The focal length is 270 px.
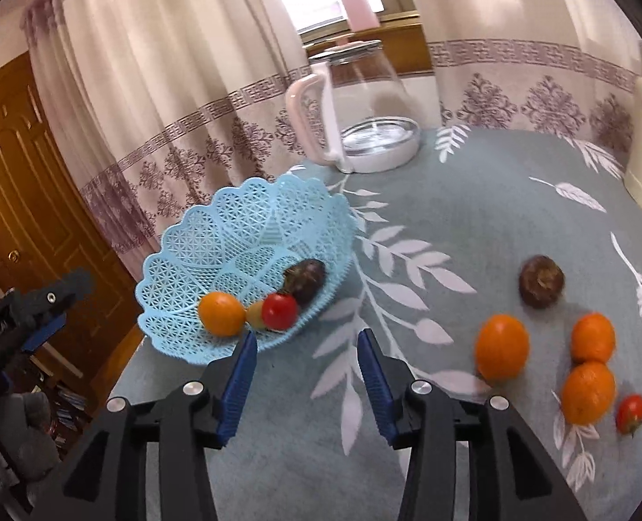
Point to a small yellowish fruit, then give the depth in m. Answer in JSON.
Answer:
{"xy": [255, 314], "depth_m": 0.214}

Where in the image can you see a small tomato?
[630, 412]

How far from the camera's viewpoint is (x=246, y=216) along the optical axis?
1.021ft

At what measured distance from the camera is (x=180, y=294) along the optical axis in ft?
0.846

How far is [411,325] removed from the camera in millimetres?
189

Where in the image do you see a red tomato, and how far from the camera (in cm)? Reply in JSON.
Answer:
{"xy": [280, 311], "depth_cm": 19.6}

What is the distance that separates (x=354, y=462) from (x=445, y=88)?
54.7 centimetres

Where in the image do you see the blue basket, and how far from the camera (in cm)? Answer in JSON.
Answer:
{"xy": [204, 245], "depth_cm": 29.8}

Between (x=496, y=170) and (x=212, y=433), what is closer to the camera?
(x=212, y=433)

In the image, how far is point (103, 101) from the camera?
687mm

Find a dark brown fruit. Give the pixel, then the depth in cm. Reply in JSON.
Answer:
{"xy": [305, 275], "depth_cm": 21.6}

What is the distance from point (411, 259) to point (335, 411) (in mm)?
144

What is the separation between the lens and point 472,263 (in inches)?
8.17

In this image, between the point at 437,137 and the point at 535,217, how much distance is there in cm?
25.1

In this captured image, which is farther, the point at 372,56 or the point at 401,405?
the point at 372,56

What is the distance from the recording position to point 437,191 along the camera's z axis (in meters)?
0.295

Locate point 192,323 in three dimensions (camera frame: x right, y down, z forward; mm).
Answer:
(-122, 60, 234)

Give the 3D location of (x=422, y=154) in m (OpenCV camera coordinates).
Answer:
(0.157, -0.162, 0.374)

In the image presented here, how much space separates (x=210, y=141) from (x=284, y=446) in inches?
32.21

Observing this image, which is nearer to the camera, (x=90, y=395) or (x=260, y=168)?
(x=260, y=168)

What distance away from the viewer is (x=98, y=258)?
1.276 metres

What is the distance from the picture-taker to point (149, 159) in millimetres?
926
